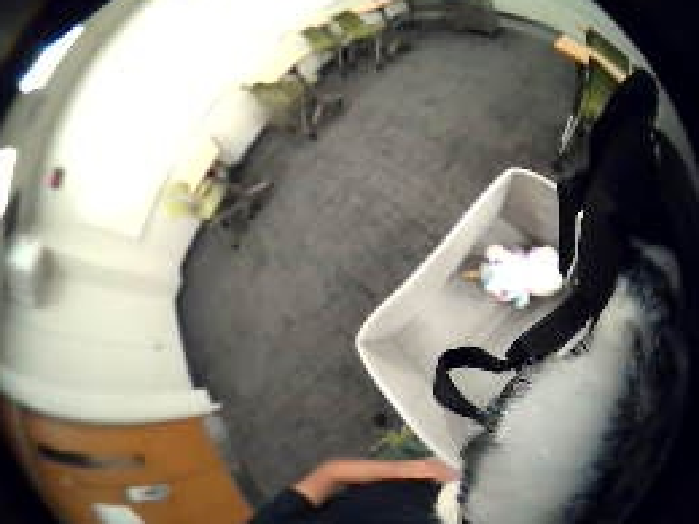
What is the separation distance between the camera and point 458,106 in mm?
1344

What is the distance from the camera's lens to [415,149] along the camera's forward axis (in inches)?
57.74

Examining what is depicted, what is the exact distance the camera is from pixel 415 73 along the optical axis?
1.667 meters

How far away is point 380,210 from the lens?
4.896 feet

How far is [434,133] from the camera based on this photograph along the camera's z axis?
1.411 m

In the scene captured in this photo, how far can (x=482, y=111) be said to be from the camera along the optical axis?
48.10 inches

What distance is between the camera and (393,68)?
184.9cm

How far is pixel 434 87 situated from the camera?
4.951 ft

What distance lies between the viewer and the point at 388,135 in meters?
1.632
